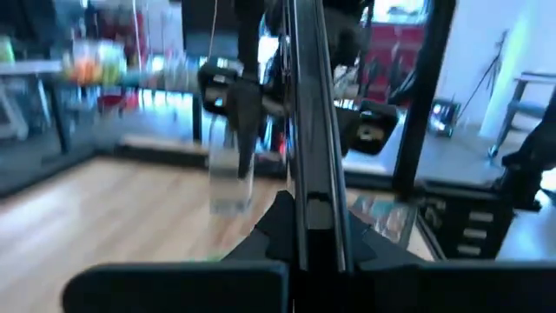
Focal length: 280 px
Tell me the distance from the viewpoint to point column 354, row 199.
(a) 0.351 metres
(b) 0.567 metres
b
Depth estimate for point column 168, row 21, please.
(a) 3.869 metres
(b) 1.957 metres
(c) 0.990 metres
a
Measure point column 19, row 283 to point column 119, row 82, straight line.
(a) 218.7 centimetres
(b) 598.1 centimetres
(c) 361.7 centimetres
a
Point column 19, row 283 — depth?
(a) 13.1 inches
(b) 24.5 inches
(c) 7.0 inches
a
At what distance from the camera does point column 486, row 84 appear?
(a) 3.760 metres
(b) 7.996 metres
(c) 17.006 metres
a
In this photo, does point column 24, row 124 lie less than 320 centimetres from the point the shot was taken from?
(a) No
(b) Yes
b
